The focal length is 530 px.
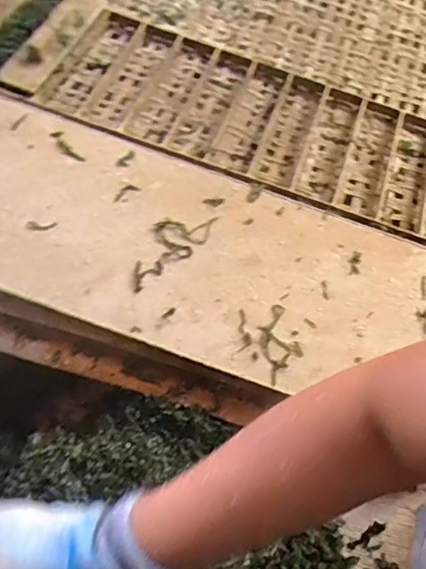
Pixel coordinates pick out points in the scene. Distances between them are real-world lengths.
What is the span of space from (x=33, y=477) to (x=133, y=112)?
47.1 cm

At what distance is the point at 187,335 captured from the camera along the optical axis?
1.949 ft

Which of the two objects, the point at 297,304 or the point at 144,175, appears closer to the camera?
the point at 297,304

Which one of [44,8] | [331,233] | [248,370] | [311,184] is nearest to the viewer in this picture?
[248,370]

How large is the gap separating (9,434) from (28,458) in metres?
0.095

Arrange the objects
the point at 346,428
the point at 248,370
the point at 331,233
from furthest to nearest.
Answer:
the point at 331,233 → the point at 248,370 → the point at 346,428

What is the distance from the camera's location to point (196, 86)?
78.7 cm

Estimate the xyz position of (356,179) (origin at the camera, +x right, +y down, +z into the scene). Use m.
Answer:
(0.204, -0.149, 0.740)

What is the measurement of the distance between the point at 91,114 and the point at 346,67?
399 millimetres

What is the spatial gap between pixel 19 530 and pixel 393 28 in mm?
870

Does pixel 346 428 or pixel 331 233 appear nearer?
pixel 346 428

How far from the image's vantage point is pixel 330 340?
596mm

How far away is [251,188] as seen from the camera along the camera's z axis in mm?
665

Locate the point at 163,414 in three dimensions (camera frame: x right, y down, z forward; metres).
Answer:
(-0.053, 0.143, 0.600)

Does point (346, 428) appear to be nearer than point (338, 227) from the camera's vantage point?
Yes

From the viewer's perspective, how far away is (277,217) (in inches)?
25.76

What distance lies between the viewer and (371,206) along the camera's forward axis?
724mm

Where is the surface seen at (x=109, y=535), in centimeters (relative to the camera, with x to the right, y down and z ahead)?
(-6.1, 15.1, 33.4)

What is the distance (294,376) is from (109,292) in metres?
0.224

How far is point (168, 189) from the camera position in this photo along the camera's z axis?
26.29 inches

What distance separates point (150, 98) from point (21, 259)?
0.300 m

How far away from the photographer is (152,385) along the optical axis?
0.610m

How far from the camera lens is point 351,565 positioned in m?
0.566
